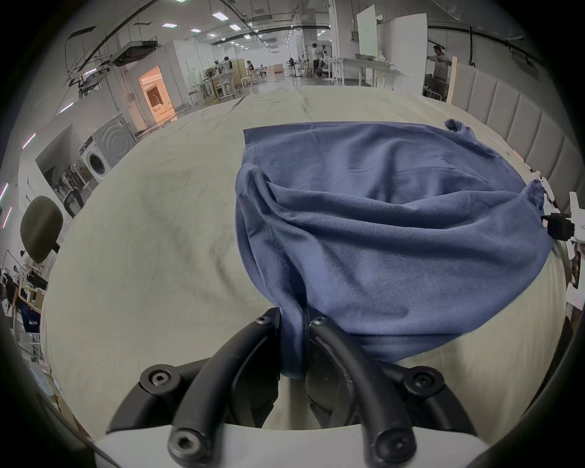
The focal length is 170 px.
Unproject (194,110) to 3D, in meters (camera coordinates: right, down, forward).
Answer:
(-2.873, -3.638, 3.650)

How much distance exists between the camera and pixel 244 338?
0.069 metres

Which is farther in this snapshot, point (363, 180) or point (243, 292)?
point (363, 180)

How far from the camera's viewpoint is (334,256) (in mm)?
105

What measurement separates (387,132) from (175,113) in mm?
7064

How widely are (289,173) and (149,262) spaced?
0.526 feet

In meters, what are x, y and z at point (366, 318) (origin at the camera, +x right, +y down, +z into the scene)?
(0.043, 0.049, 0.088)

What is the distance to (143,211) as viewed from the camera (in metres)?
0.175

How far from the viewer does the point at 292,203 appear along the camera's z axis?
4.88 inches

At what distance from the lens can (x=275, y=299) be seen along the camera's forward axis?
0.097 m

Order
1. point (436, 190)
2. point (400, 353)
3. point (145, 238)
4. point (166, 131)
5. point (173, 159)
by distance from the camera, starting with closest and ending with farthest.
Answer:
point (400, 353), point (436, 190), point (145, 238), point (173, 159), point (166, 131)

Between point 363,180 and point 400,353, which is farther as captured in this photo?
point 363,180

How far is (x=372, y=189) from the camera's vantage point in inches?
5.12

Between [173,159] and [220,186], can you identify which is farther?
[173,159]

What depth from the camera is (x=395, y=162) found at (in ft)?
0.498

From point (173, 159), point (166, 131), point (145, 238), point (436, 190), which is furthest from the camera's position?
point (166, 131)

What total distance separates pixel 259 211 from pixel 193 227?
0.070 metres

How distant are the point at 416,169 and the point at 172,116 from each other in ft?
22.598

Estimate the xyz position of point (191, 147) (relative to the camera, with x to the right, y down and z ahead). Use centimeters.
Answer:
(-19.9, -17.2, 27.5)

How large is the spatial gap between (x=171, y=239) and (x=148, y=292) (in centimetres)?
5.4

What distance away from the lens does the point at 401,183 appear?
0.445 ft

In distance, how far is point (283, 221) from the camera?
0.120 metres

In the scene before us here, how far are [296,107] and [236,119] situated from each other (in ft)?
0.471
